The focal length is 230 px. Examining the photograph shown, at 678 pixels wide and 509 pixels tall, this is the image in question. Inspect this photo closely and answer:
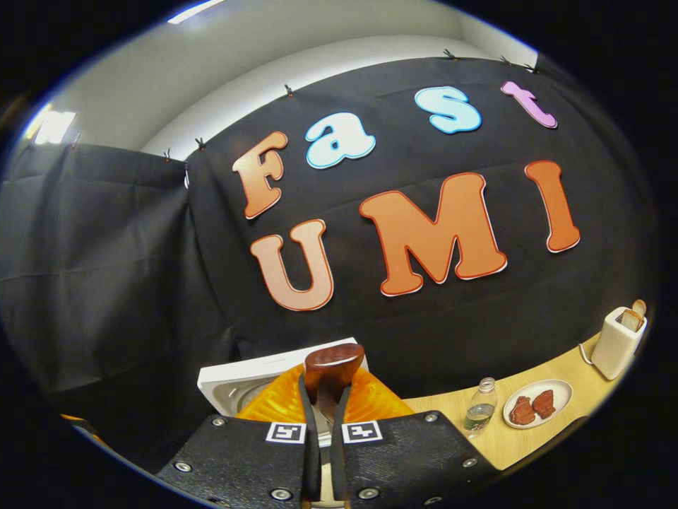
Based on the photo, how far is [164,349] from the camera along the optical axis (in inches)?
20.90

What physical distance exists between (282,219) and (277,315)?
1.246ft

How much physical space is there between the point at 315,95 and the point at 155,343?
3.896 feet

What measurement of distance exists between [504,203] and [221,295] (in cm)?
105.6

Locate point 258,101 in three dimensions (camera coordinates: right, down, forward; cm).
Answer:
(-36.1, -82.2, 78.6)

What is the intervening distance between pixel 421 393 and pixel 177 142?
179.6cm

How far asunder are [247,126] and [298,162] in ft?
1.260

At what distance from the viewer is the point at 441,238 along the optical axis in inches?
21.61

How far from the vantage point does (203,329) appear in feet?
2.359

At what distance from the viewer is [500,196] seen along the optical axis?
1.604ft

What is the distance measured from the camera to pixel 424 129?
55.0 centimetres

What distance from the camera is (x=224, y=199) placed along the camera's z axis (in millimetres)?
815

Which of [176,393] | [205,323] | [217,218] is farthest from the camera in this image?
[217,218]

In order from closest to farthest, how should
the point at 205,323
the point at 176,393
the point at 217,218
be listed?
the point at 176,393
the point at 205,323
the point at 217,218

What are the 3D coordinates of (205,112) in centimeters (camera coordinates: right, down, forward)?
(-74.3, -93.5, 88.4)

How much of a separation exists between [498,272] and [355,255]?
0.409 metres

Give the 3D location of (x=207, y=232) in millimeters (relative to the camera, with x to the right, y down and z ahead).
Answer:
(-552, -110, 845)

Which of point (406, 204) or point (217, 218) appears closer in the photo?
point (406, 204)

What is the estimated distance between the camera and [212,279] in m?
0.838

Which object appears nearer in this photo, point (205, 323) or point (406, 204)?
point (406, 204)

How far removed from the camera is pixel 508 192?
0.478m

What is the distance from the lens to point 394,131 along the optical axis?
22.94 inches
